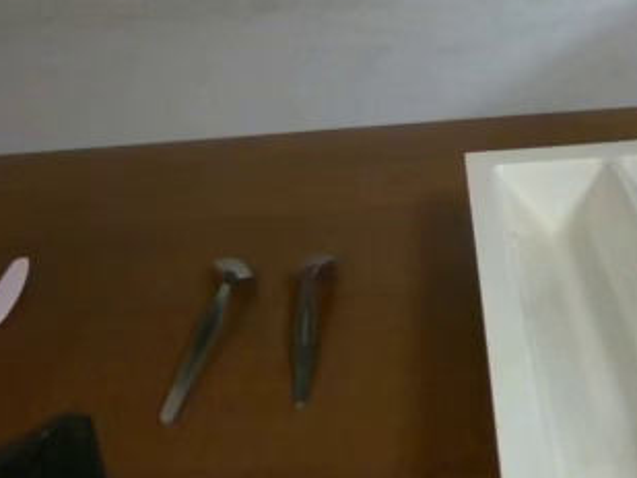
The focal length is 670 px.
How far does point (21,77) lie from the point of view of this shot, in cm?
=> 65.6cm
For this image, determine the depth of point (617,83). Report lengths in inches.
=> 22.3in
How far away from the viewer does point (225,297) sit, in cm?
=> 42.1cm
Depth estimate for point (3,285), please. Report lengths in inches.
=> 19.0in
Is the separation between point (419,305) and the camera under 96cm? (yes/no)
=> Yes
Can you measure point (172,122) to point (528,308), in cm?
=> 41.2cm
